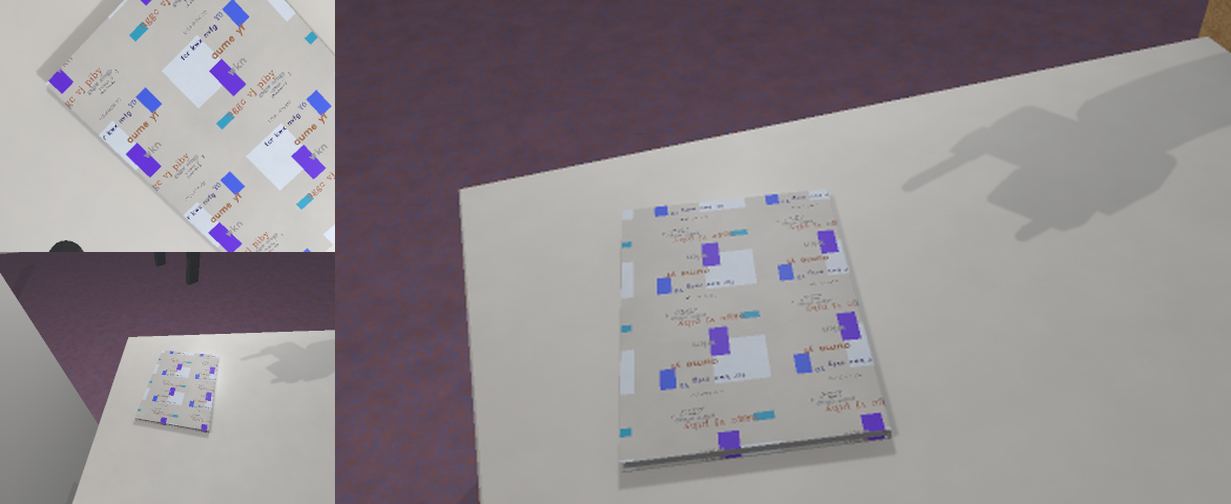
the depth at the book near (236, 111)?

0.409 m.

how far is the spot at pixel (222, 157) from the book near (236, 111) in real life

0.036 m.

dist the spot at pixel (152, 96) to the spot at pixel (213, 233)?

0.117 m.

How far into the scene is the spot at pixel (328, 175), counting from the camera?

0.411 m.

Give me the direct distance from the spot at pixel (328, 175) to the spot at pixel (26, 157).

0.233 m.

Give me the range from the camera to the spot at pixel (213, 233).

0.428 m.

